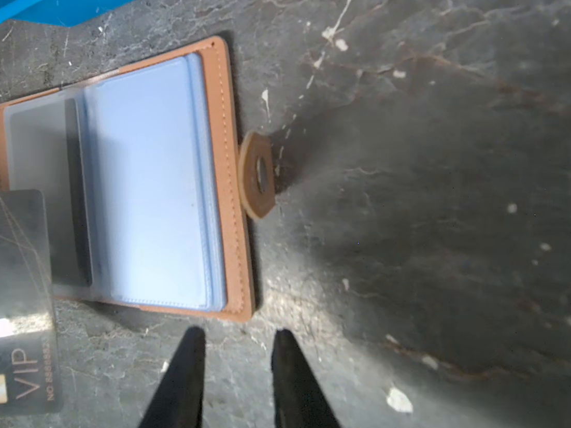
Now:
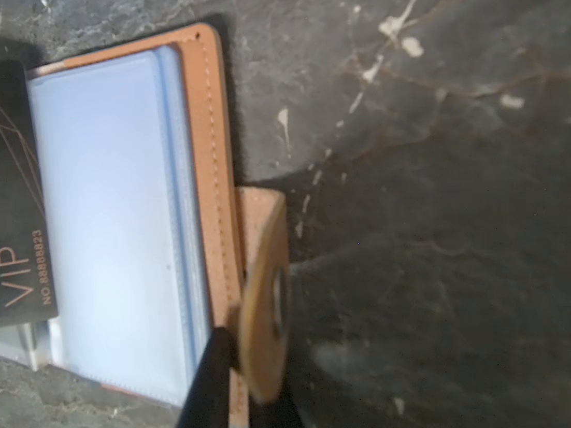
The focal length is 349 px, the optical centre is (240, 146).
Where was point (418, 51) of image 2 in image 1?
[345, 47]
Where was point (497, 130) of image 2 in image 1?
[392, 92]
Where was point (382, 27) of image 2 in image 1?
[324, 34]
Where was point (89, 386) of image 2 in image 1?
[126, 314]
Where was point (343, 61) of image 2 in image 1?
[301, 56]
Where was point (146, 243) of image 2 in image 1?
[173, 187]
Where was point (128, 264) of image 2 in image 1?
[160, 205]
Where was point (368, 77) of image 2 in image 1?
[317, 65]
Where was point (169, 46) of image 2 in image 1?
[194, 53]
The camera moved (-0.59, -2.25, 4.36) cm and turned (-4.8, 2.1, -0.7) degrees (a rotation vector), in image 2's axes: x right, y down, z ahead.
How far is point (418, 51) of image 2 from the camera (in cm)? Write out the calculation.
Same point in image 1: (345, 47)
Lens distortion: small, but non-square pixels can throw off triangulation
Depth by eye: about 7.5 cm
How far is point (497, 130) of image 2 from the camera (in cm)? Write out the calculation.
Same point in image 1: (392, 92)
Lens distortion: small
Corrected for the turn = (392, 92) rotated by (4.8, -2.1, 0.7) degrees = (380, 64)
Disparity in x = 380 - 497 = -117 px
Pixels from centre = 380 - 240 = 140 px
Depth = (focal length * move right - pixels from centre * move ahead) / disparity = (349 * (-0.59) - 140 * 4.36) / (-117) = (-205.91 - 610.4) / (-117) = -816.31 / (-117) = 7.0 cm
